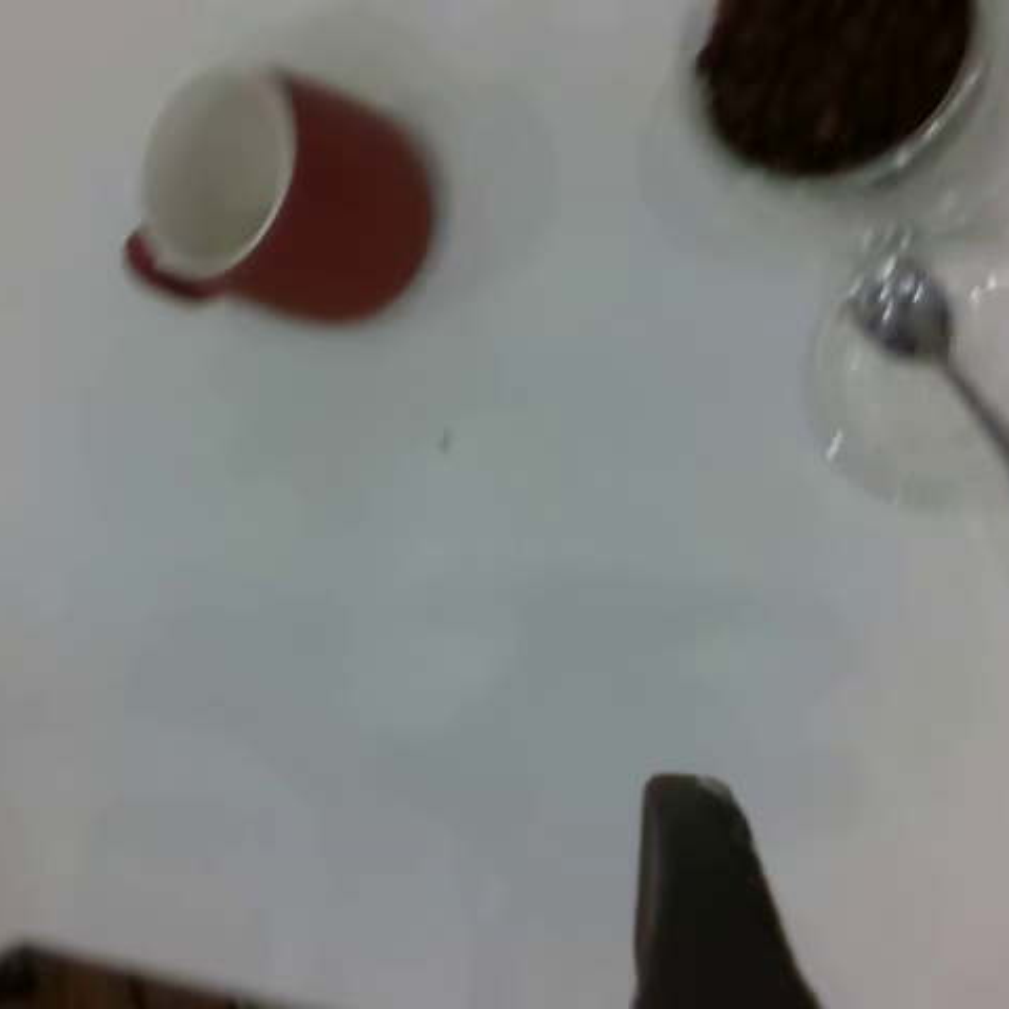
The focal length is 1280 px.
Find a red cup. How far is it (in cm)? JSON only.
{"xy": [284, 190], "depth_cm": 44.4}
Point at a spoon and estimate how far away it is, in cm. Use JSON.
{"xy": [896, 305], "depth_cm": 41.4}
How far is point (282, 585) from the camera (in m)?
0.554
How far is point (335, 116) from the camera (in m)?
0.459
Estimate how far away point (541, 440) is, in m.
0.486
